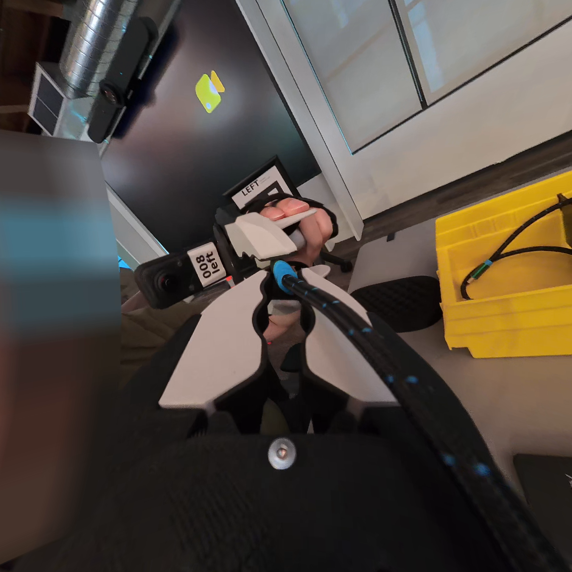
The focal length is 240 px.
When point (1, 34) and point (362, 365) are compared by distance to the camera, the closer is point (362, 365).
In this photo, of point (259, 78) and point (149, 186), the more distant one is point (149, 186).
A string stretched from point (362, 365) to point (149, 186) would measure 217.3 centimetres.
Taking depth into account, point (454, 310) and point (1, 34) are 398.3 centimetres apart.
